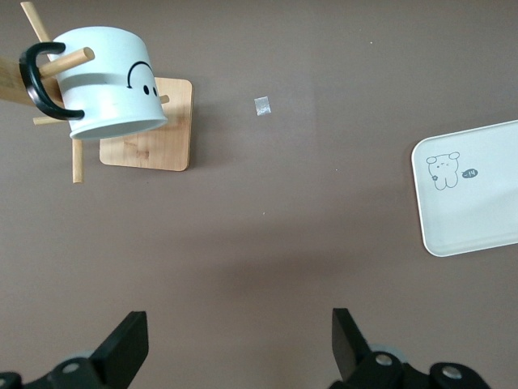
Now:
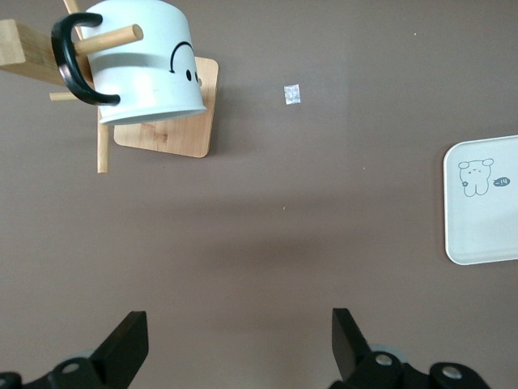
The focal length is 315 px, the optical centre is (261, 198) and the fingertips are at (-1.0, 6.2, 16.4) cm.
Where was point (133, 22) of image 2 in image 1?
[85, 46]
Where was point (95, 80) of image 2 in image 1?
[64, 100]
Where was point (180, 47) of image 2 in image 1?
[136, 66]
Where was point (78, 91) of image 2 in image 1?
[45, 108]
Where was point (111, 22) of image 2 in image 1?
[72, 48]
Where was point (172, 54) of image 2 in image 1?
[129, 72]
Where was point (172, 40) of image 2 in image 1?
[129, 61]
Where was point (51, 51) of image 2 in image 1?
[19, 75]
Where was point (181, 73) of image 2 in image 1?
[138, 88]
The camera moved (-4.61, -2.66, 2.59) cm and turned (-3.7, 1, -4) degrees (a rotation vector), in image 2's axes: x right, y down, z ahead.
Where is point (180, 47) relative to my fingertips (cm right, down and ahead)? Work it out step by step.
In image 1: (136, 66)
Lens distortion: small
Corrected for the turn = (136, 66) rotated by (3.7, -1, 4) degrees = (136, 31)
Disparity in x = 136 - 180 = -44 px
Pixels from centre = 136 - 261 = -125 px
Depth = (focal length * move right - pixels from centre * move ahead) / disparity = (315 * (-4.61) - (-125) * 2.59) / (-44) = (-1452.15 - (-323.75)) / (-44) = -1128.4 / (-44) = 25.6 cm
Right of the camera = (x - centre x) * depth / focal length = (180 - 261) * 25.6 / 315 = -6.6 cm
Down from the camera = (y - centre y) * depth / focal length = (47 - 198) * 25.6 / 315 = -12.3 cm
From the fingertips = (right, down, depth) - fingertips = (-6.6, -12.3, 25.6) - (-1.0, 6.2, 16.4) = (-5.6, -18.5, 9.2) cm
If I closed now, would that point be between the fingertips? no
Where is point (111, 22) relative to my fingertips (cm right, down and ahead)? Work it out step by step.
In image 1: (72, 48)
Lens distortion: small
Corrected for the turn = (72, 48) rotated by (3.7, -1, 4) degrees = (70, 7)
Disparity in x = 70 - 111 = -41 px
Pixels from centre = 70 - 261 = -191 px
Depth = (focal length * move right - pixels from centre * move ahead) / disparity = (315 * (-4.61) - (-191) * 2.59) / (-41) = (-1452.15 - (-494.69)) / (-41) = -957.46 / (-41) = 23.4 cm
Right of the camera: about -11.3 cm
Down from the camera: about -13.3 cm
From the fingertips = (right, down, depth) - fingertips = (-11.3, -13.3, 23.4) - (-1.0, 6.2, 16.4) = (-10.3, -19.5, 7.0) cm
If I closed now, would that point be between the fingertips? no
